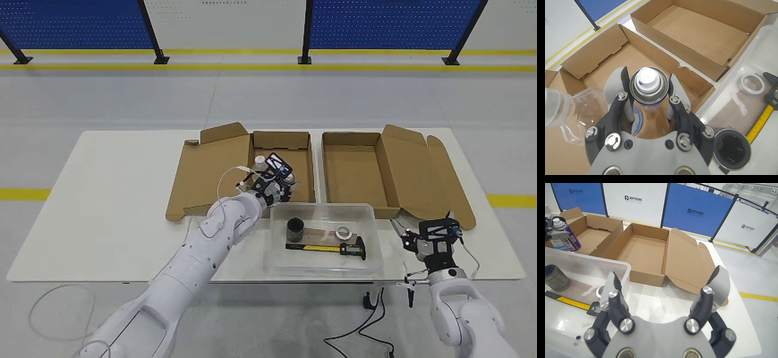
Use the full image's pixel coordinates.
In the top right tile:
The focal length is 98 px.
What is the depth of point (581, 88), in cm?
27.4
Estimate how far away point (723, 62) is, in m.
0.244
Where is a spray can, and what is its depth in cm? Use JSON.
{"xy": [648, 93], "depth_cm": 10.5}
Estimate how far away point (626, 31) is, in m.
0.302
